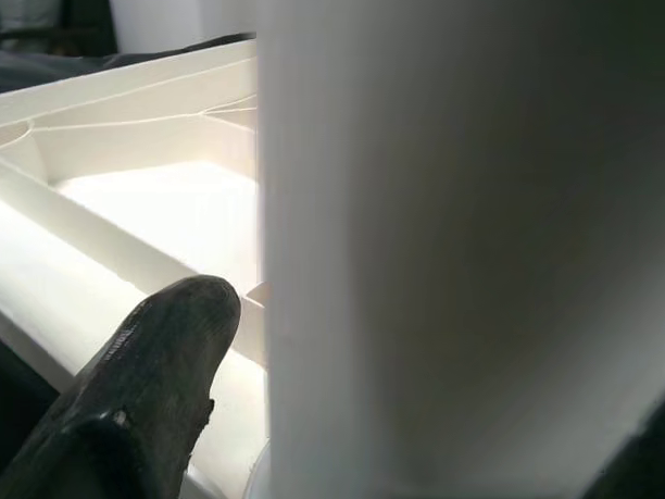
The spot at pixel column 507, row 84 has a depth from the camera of 8 centimetres.
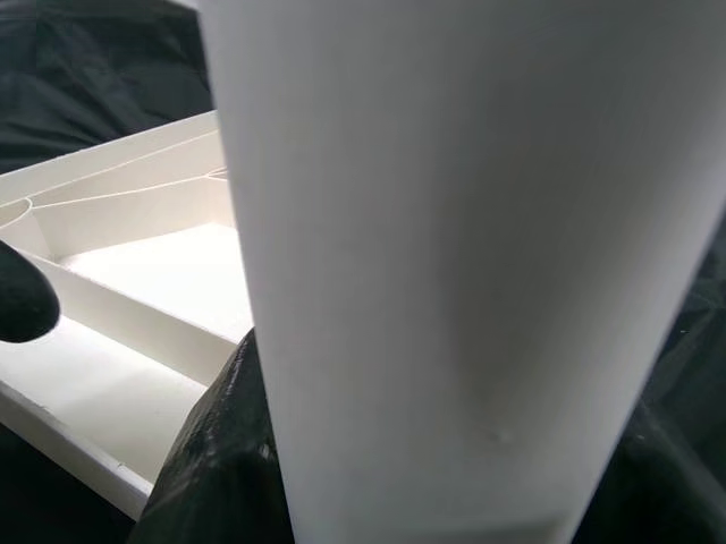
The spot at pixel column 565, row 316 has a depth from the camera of 5 centimetres.
